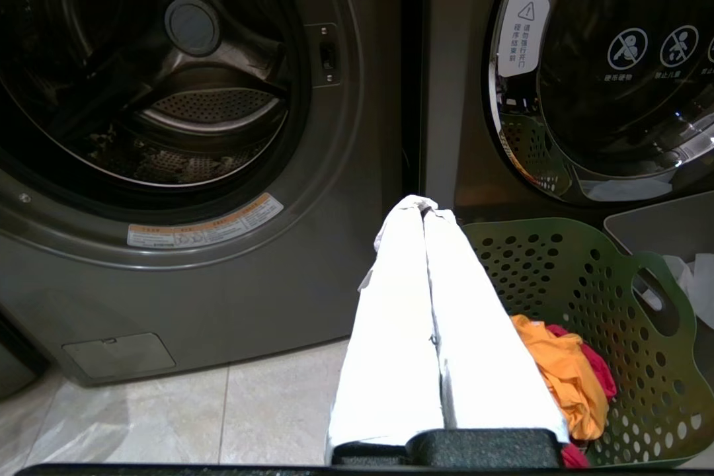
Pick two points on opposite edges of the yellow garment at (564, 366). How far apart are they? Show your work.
Actual size ≈ 18.1 cm
Edge pixels: (542, 322), (600, 435)
Apparent size = √((600 − 542)² + (435 − 322)²) = 127 px
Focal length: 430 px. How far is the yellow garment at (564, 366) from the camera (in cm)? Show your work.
Depth = focal length × actual size / apparent size = 430 × 18.1 / 127 = 61.3 cm
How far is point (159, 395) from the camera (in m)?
0.831
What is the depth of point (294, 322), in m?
0.830
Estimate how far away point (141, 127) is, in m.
1.010
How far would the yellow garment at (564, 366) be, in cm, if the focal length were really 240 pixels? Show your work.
Depth = focal length × actual size / apparent size = 240 × 18.1 / 127 = 34.2 cm
